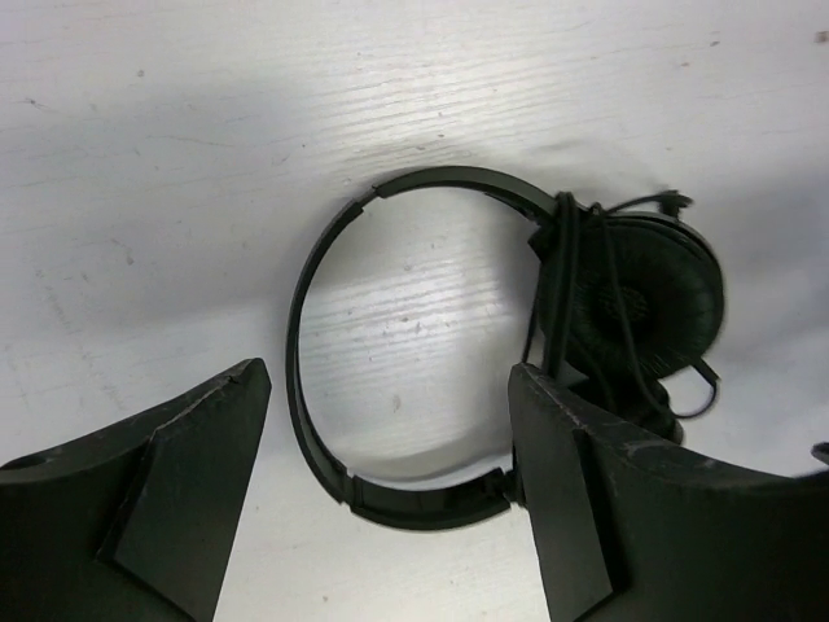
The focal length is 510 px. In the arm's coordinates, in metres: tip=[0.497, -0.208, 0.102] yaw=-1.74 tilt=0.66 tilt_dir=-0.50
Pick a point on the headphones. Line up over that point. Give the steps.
Headphones: pixel (294, 338)
Going straight down, the gripper lands at: (352, 311)
Gap right in the picture ≈ -0.026 m
Gap up in the picture ≈ -0.008 m
Picture right, in the arm's axes = (cos(yaw), sin(yaw)) = (cos(-1.74), sin(-1.74)) = (-0.168, -0.986)
Picture up, in the arm's axes = (-sin(yaw), cos(yaw)) = (0.986, -0.168)
Move = gap right × picture right + gap up × picture up = -0.026 × (-0.168, -0.986) + (-0.008) × (0.986, -0.168) = (-0.004, 0.027) m
Goal = tip + move = (0.497, -0.208) + (-0.004, 0.027) = (0.493, -0.181) m
Length of the move = √((-0.004)² + 0.027²) = 0.027 m
Already lined up (within 0.02 m)? 0.027 ≥ 0.02, so no
